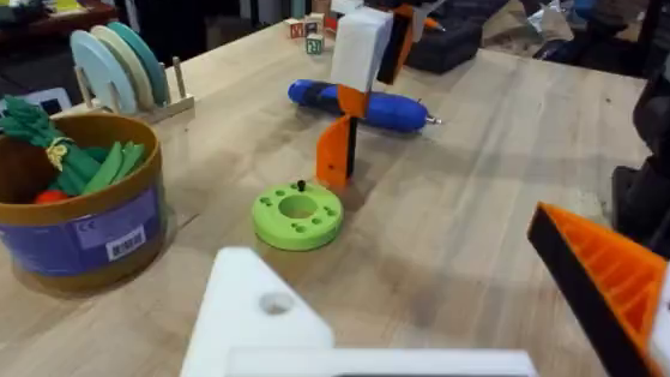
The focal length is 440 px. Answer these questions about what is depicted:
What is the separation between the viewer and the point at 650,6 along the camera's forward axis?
1441 millimetres

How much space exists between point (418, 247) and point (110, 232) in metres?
0.266

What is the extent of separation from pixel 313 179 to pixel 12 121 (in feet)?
0.929

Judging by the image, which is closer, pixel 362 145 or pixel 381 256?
pixel 381 256

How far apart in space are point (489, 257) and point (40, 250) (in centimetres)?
37.0

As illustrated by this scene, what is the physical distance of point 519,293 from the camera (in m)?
0.377

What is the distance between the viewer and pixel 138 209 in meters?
0.342

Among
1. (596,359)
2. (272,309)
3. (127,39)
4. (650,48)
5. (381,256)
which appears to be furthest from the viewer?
(650,48)

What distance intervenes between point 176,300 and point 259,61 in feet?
1.823

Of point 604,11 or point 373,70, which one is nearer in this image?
point 373,70

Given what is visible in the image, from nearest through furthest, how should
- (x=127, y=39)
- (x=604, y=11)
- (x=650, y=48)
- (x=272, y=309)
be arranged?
(x=272, y=309) < (x=127, y=39) < (x=650, y=48) < (x=604, y=11)

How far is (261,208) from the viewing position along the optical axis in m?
0.422

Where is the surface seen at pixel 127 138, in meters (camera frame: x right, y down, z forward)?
(-0.190, -0.045, 0.399)

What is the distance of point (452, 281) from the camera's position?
384 mm

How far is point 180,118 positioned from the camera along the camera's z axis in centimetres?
60.9

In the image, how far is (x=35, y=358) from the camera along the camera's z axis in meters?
0.307

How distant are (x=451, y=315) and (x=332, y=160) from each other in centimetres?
20.8

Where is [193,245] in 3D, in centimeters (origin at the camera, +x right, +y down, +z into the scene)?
(-13.2, 5.3, 40.5)

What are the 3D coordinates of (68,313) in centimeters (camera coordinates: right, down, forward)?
(-20.8, 9.8, 33.8)

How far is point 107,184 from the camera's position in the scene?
336 mm

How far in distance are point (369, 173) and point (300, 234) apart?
0.501ft

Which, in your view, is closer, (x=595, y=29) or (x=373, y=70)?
(x=373, y=70)

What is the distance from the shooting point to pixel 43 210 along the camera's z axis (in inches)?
11.57
